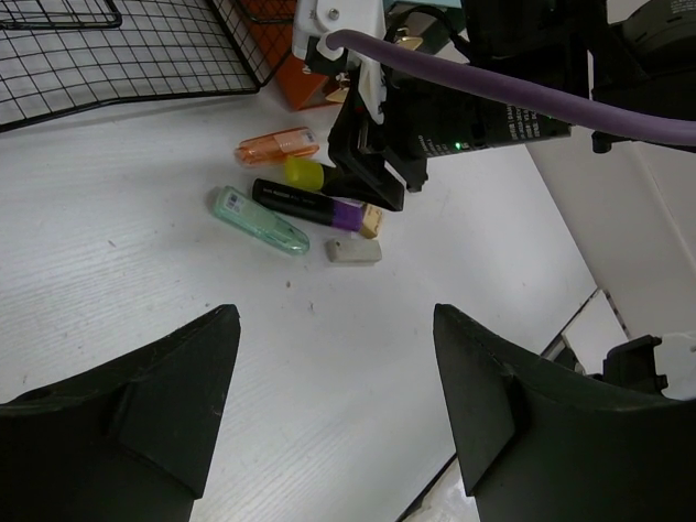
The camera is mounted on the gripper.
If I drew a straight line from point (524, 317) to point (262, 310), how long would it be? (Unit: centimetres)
My estimate is 37.2 cm.
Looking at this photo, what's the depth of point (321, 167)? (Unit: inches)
The camera is 15.6 in from point (321, 167).
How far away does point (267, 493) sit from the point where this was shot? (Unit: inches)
The depth is 11.2 in.
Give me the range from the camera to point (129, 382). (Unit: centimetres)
It's 8.1 cm away.
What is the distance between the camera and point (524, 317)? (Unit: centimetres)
Its depth is about 55.5 cm.
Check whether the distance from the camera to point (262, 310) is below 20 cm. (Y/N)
N
